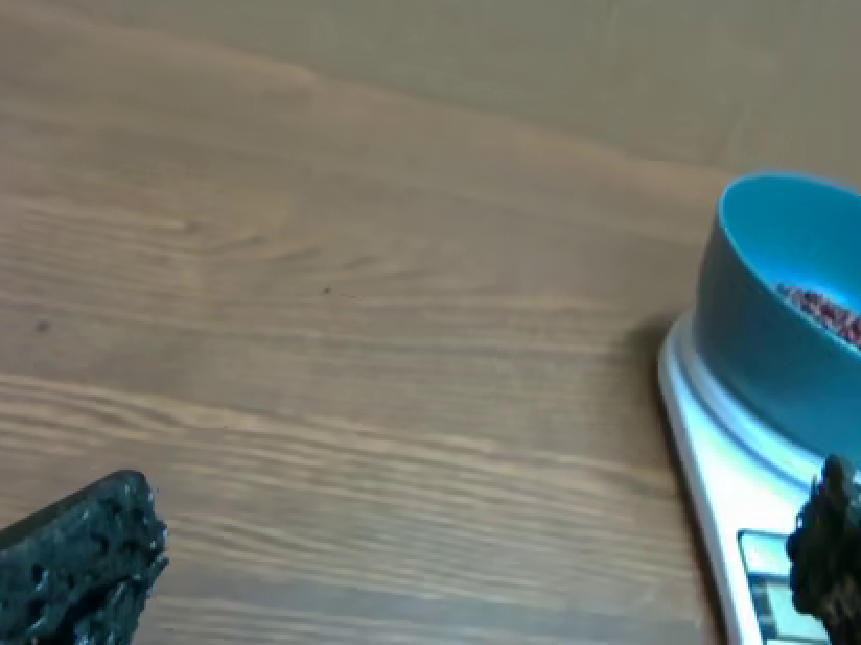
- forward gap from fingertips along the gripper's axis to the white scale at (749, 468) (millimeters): 158
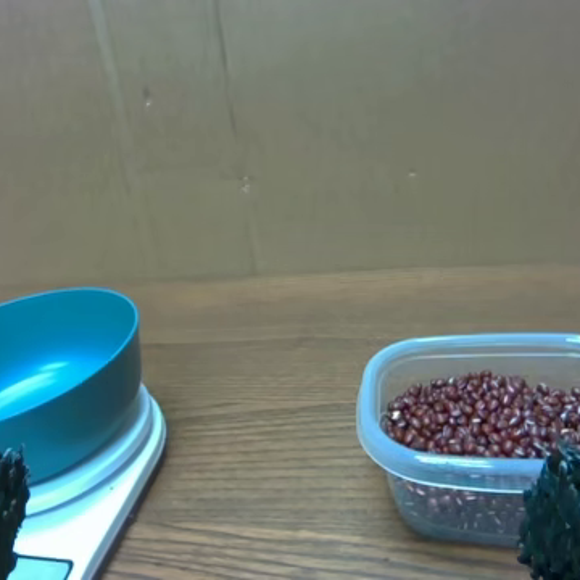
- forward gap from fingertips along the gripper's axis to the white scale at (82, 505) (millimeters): 159
